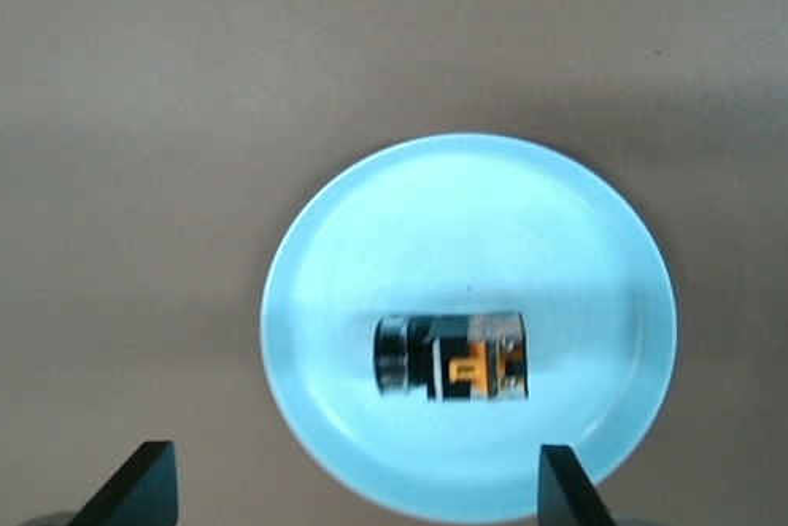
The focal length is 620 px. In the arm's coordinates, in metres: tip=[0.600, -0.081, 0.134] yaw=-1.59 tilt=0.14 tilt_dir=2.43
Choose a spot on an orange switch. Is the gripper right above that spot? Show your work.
Orange switch: at (453, 355)
Going straight down, the gripper lands at: (394, 340)
Offset right in the image ≈ 0.026 m
Offset up in the image ≈ -0.004 m
Image right, in the arm's axes = (cos(yaw), sin(yaw)) = (cos(-1.59), sin(-1.59)) = (-0.019, -1.000)
Image up, in the arm's axes = (-sin(yaw), cos(yaw)) = (1.000, -0.019)
Move = offset right × image right + offset up × image up = 0.026 × (-0.019, -1.000) + (-0.004) × (1.000, -0.019) = (-0.004, -0.026) m
Goal = tip + move = (0.600, -0.081) + (-0.004, -0.026) = (0.596, -0.107) m
Length of the move = √((-0.004)² + (-0.026)²) = 0.026 m
Lined up (within 0.02 m)? 0.026 ≥ 0.02, so no
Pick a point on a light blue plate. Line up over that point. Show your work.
Light blue plate: at (471, 215)
Going straight down, the gripper lands at: (394, 340)
Offset right in the image ≈ 0.034 m
Offset up in the image ≈ 0.052 m
Image right, in the arm's axes = (cos(yaw), sin(yaw)) = (cos(-1.59), sin(-1.59)) = (-0.019, -1.000)
Image up, in the arm's axes = (-sin(yaw), cos(yaw)) = (1.000, -0.019)
Move = offset right × image right + offset up × image up = 0.034 × (-0.019, -1.000) + 0.052 × (1.000, -0.019) = (0.051, -0.035) m
Goal = tip + move = (0.600, -0.081) + (0.051, -0.035) = (0.651, -0.116) m
Length of the move = √(0.051² + (-0.035)²) = 0.062 m
Lined up before the move (within 0.02 m)? 0.062 ≥ 0.02, so no
